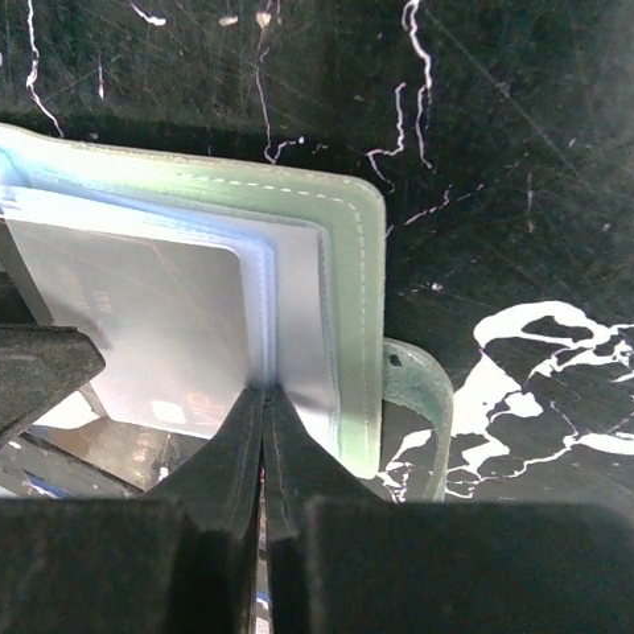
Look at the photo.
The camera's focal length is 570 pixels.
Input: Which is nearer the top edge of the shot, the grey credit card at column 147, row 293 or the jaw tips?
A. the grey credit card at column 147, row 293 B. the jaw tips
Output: A
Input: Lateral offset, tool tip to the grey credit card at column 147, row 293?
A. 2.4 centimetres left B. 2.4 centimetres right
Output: A
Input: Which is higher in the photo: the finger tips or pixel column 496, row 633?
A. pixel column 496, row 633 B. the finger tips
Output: B
